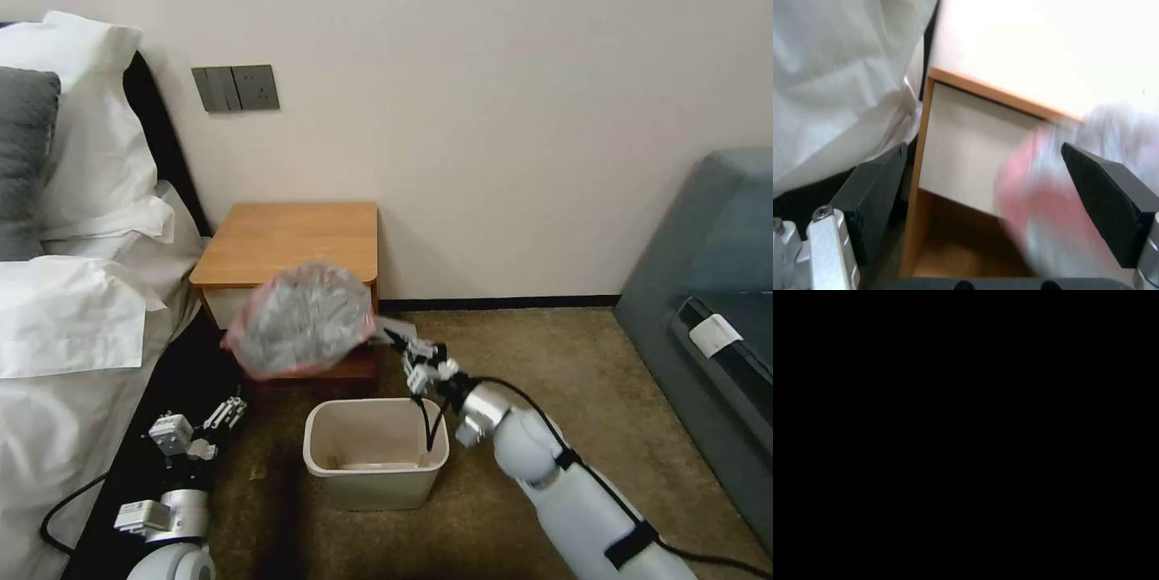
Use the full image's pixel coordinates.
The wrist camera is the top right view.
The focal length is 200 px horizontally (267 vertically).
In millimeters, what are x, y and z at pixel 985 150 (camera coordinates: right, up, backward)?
(34, -7, -352)

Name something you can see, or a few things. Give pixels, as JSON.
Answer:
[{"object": "bag", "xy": [1054, 193]}]

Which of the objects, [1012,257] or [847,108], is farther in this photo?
[1012,257]

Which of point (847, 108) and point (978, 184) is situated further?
point (978, 184)

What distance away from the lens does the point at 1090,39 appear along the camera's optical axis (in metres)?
0.591

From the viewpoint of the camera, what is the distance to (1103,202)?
93 mm

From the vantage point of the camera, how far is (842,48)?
146mm

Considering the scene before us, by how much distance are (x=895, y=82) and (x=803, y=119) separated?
0.076m

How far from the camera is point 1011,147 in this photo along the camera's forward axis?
0.342 metres

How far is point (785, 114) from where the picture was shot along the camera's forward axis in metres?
0.128

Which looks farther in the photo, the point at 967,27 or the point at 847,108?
the point at 967,27

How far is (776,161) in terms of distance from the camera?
0.134 m

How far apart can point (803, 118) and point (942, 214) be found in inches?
22.39

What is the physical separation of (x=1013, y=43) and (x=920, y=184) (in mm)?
443

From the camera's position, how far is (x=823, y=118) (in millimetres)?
157

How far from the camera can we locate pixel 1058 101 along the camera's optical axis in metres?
0.640

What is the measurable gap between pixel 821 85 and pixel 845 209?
4.22 inches

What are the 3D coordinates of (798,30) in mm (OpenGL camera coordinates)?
(-101, 52, -117)
